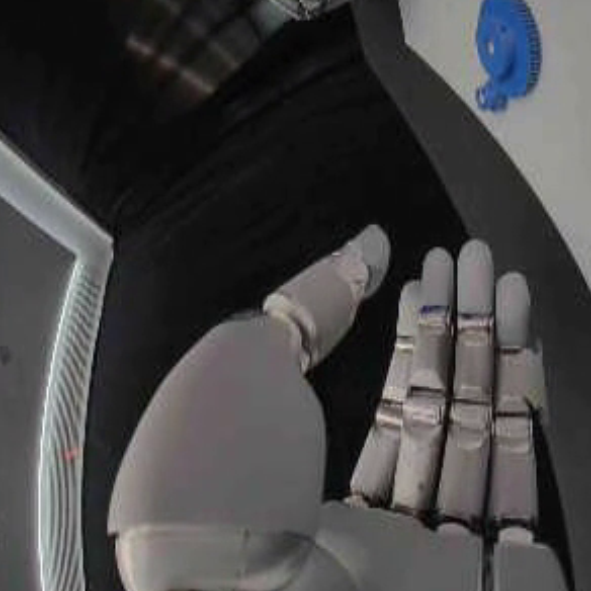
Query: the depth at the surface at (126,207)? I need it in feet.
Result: 5.0 ft
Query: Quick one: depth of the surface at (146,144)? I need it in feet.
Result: 4.2 ft
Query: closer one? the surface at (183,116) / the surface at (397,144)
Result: the surface at (397,144)
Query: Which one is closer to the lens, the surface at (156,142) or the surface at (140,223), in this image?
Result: the surface at (156,142)
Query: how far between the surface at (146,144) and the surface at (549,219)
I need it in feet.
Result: 5.2 ft
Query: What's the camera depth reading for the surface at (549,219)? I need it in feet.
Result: 0.5 ft
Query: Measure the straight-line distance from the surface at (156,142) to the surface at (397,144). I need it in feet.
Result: 3.8 ft
